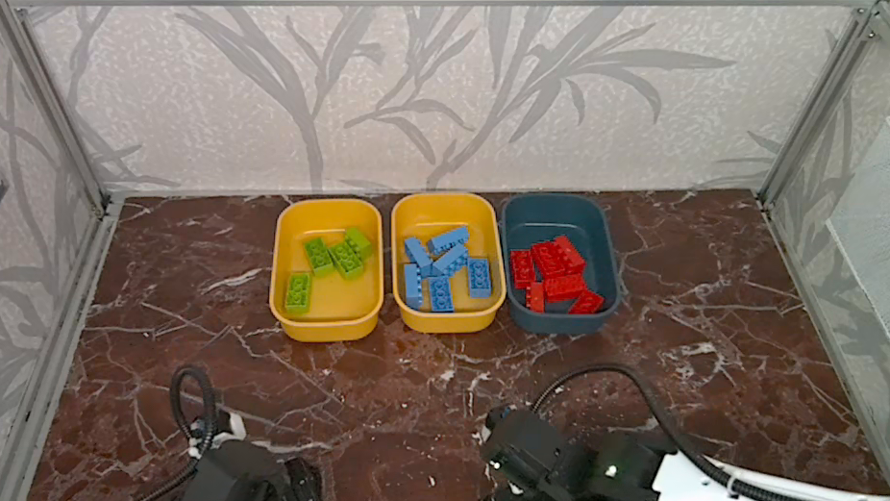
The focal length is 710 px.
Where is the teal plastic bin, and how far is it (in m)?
(594, 238), 1.137 m
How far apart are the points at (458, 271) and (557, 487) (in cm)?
53.3
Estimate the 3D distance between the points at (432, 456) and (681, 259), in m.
0.537
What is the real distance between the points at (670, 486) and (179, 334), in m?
0.745
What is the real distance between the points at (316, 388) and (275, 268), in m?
0.188
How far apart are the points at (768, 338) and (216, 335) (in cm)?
82.1
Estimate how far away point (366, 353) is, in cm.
103.6
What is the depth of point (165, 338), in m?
1.051
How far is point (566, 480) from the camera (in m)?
0.618
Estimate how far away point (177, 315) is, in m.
1.075
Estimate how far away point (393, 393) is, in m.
0.989
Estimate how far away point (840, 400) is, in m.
0.985
